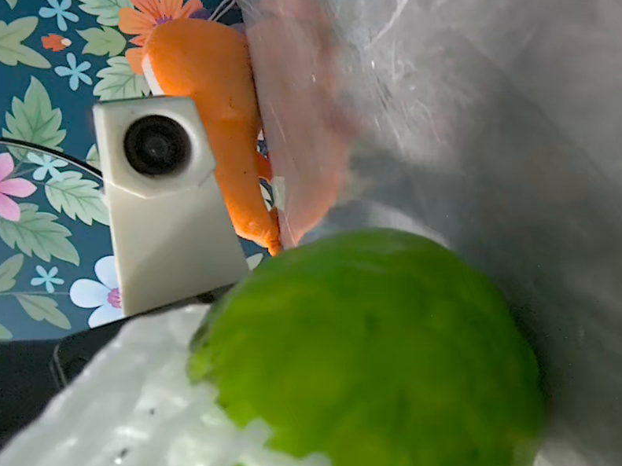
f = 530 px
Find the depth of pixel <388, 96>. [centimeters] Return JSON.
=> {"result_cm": 18.8}
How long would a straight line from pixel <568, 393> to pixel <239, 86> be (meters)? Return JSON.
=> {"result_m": 0.522}
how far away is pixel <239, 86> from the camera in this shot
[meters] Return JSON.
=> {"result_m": 0.583}
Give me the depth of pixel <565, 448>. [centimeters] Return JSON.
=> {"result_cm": 10.7}
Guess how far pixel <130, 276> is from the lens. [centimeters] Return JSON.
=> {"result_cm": 23.1}
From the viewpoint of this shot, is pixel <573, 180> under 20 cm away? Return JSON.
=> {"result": true}
